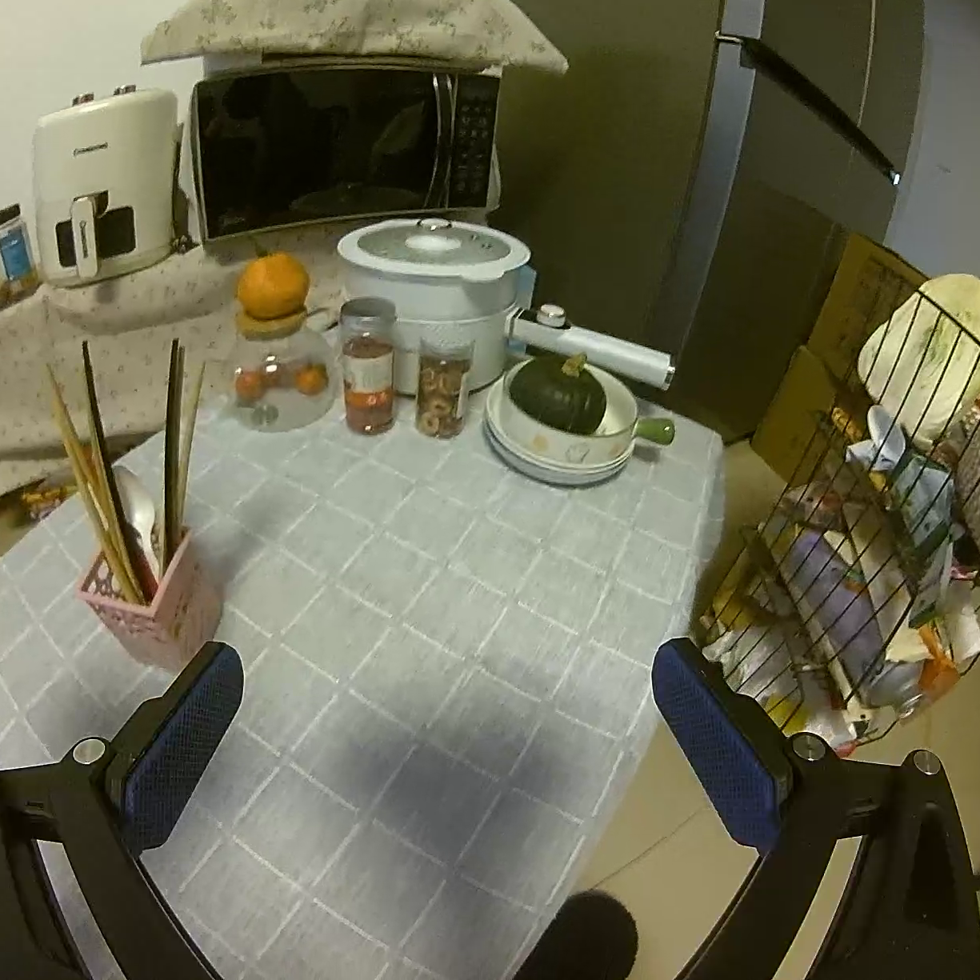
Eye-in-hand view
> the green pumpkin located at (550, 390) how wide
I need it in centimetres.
Something like 9.5 cm.
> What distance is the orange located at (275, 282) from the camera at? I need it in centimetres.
Looks like 45.3 cm.
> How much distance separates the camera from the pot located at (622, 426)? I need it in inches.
19.4 in or so.
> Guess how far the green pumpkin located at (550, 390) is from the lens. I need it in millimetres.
The depth is 469 mm.
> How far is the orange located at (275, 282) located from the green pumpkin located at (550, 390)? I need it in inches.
The distance is about 12.0 in.
